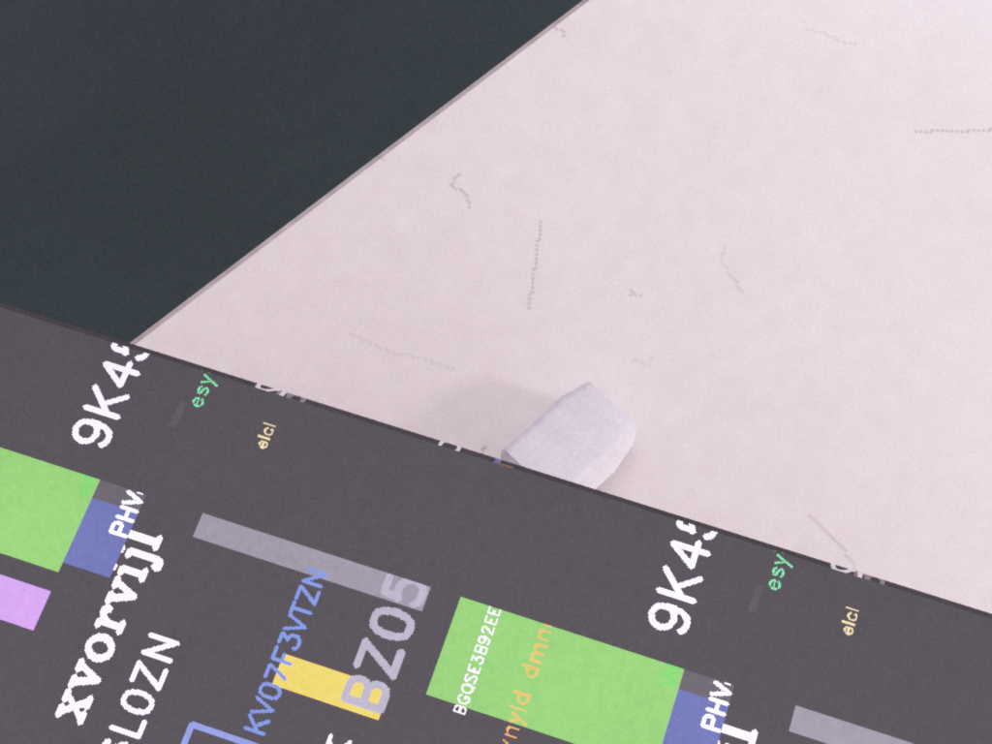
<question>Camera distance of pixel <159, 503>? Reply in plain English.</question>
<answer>Pixel <159, 503> sits about 179 mm away.</answer>
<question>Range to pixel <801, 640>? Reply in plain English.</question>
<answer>Its depth is about 174 mm.</answer>
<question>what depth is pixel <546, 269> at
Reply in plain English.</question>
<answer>Estimated at 375 mm.</answer>
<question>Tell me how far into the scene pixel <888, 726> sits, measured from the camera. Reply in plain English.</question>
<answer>171 mm, roughly.</answer>
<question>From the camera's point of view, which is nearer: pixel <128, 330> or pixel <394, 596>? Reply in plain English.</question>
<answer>Pretty sure it's pixel <394, 596>.</answer>
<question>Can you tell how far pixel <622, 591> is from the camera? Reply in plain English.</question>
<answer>Close to 176 mm.</answer>
